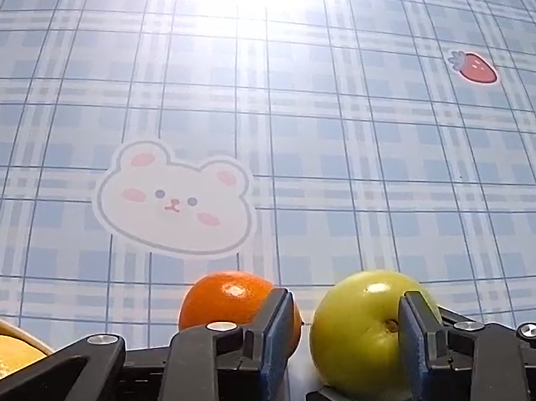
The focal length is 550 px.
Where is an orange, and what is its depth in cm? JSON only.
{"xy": [222, 296], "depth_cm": 16.1}
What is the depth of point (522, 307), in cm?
22.0
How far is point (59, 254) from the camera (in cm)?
18.2
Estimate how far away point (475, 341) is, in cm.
9.7
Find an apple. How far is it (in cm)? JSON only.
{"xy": [355, 349], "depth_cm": 15.2}
